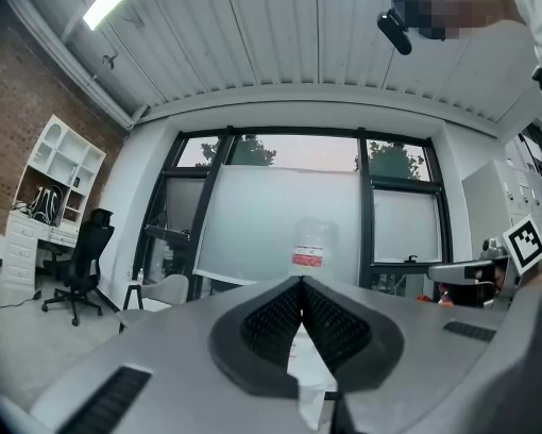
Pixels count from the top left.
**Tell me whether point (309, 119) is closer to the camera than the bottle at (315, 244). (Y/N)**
N

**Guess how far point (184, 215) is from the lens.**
Roughly 190.7 centimeters from the viewpoint.

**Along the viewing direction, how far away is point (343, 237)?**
The camera is 136.1 centimeters from point (343, 237).

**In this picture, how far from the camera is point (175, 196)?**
About 200.8 centimeters.

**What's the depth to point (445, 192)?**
About 104.3 centimeters.

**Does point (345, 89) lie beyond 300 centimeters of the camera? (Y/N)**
N

